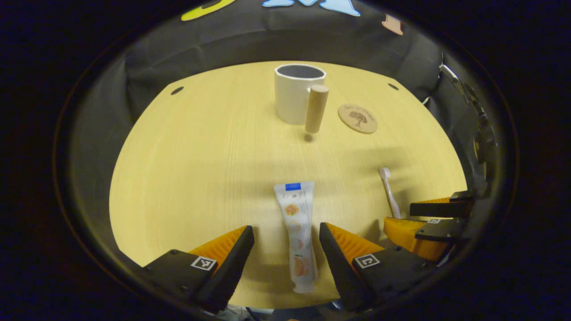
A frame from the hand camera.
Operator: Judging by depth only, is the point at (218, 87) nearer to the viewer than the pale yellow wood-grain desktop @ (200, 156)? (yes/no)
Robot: no
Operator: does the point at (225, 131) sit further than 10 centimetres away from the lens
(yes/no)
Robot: yes
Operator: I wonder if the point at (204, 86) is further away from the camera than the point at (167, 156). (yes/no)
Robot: yes
